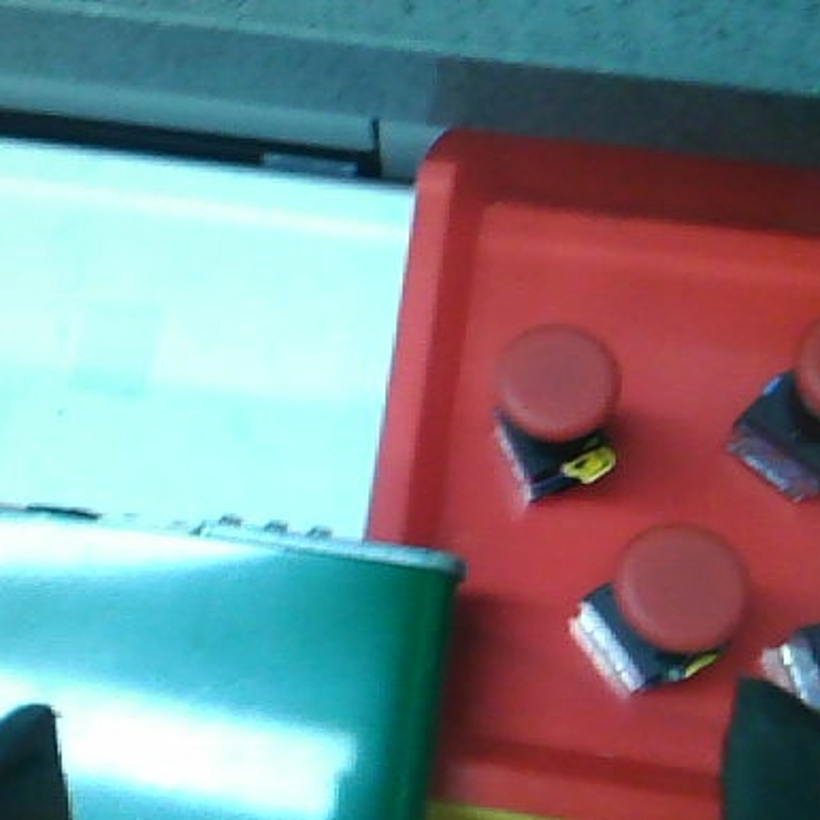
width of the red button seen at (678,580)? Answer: approximately 4 cm
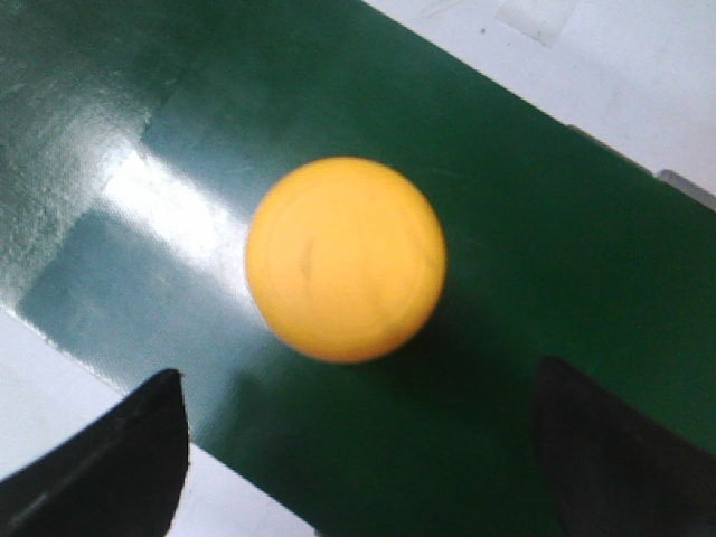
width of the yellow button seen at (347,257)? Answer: approximately 4 cm
